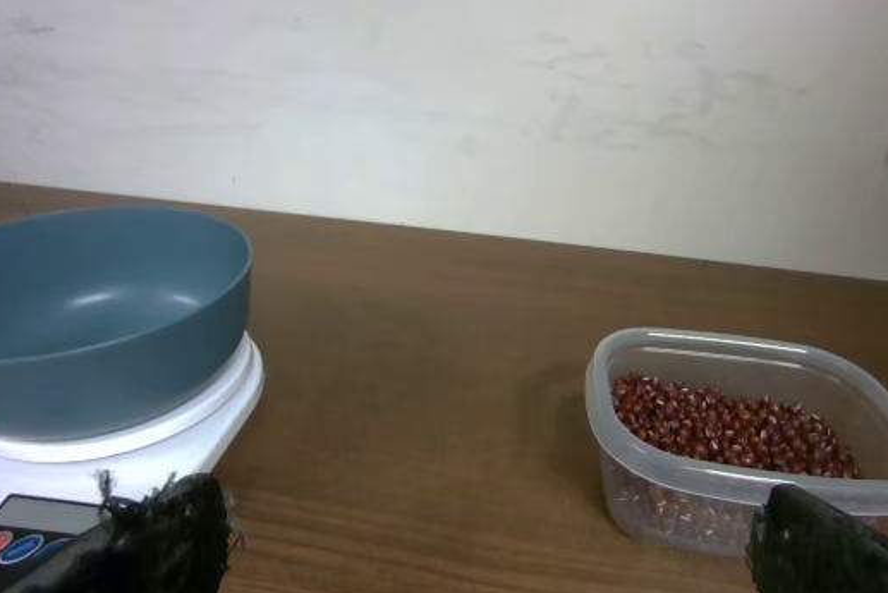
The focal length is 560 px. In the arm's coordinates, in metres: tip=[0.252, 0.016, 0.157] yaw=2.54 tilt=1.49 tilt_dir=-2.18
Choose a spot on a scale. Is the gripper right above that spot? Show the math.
Scale: pixel (28, 495)
Going straight down, the gripper lands: below the picture
Error right in the picture ≈ -0.213 m
Error up in the picture ≈ 0.116 m
Picture right, in the arm's axes = (cos(yaw), sin(yaw)) = (cos(2.54), sin(2.54)) = (-0.824, 0.566)
Picture up, in the arm's axes = (-sin(yaw), cos(yaw)) = (-0.566, -0.824)
Move = error right × picture right + error up × picture up = -0.213 × (-0.824, 0.566) + 0.116 × (-0.566, -0.824) = (0.110, -0.216) m
New position = tip + move = (0.252, 0.016) + (0.110, -0.216) = (0.362, -0.200) m
Length of the move = √(0.110² + (-0.216)²) = 0.242 m
Lined up (within 0.02 m)? 0.242 ≥ 0.02, so no
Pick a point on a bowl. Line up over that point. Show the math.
Bowl: pixel (100, 293)
Going straight down, the gripper lands: below the picture
Error right in the picture ≈ -0.250 m
Error up in the picture ≈ 0.247 m
Picture right, in the arm's axes = (cos(yaw), sin(yaw)) = (cos(2.54), sin(2.54)) = (-0.824, 0.566)
Picture up, in the arm's axes = (-sin(yaw), cos(yaw)) = (-0.566, -0.824)
Move = error right × picture right + error up × picture up = -0.250 × (-0.824, 0.566) + 0.247 × (-0.566, -0.824) = (0.066, -0.345) m
New position = tip + move = (0.252, 0.016) + (0.066, -0.345) = (0.318, -0.329) m
Length of the move = √(0.066² + (-0.345)²) = 0.351 m
Lined up to begin with (within 0.02 m)? 0.351 ≥ 0.02, so no
